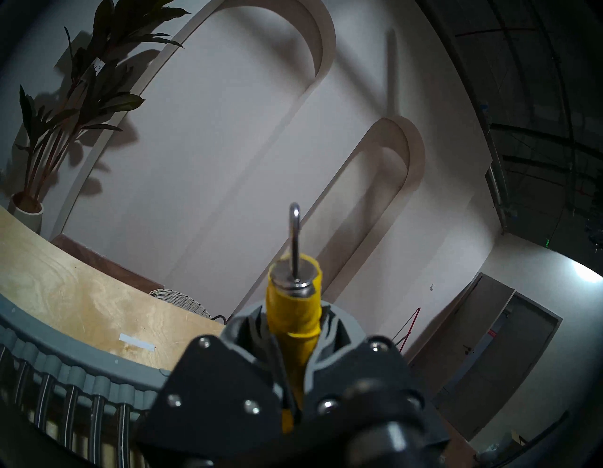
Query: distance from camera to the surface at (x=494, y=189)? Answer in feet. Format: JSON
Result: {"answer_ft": 9.5}
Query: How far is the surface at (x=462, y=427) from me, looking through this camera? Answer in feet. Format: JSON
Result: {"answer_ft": 8.2}
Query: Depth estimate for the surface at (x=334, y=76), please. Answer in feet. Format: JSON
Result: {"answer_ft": 4.6}
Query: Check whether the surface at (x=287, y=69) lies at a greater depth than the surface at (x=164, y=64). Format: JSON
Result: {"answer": true}
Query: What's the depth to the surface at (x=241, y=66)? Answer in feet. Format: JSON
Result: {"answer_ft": 4.4}
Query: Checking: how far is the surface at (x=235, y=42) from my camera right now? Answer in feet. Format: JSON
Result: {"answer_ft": 4.2}
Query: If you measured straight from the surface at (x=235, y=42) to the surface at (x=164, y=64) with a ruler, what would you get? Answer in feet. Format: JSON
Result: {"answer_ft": 1.5}
